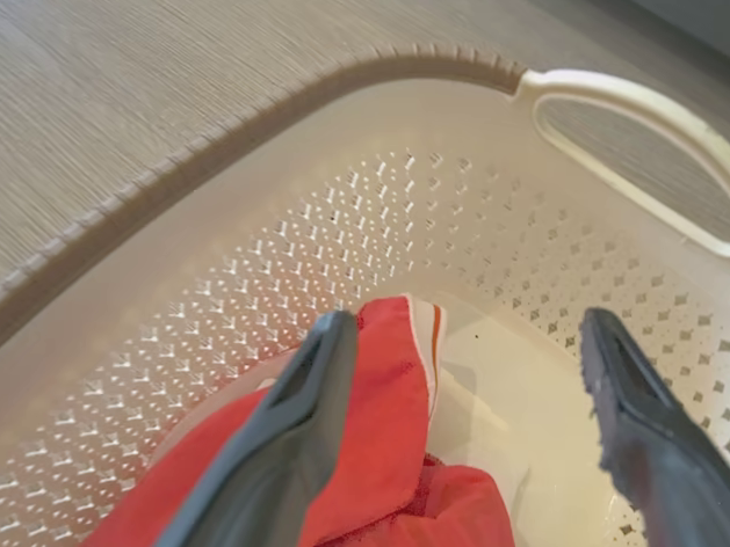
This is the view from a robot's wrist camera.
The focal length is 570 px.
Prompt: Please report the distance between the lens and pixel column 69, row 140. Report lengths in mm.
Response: 400

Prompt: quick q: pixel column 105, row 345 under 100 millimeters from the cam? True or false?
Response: False

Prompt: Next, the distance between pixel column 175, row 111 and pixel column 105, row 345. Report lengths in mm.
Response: 244

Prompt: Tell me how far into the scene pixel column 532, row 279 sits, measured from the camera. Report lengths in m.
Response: 0.29

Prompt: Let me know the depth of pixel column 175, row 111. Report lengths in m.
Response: 0.41

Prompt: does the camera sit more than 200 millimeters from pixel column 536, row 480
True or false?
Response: True

